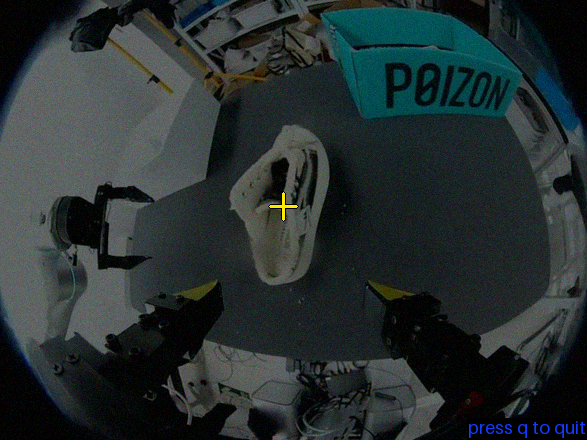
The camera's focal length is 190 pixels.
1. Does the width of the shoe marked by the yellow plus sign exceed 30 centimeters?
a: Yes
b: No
b
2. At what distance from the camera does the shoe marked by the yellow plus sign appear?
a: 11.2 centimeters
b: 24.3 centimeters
b
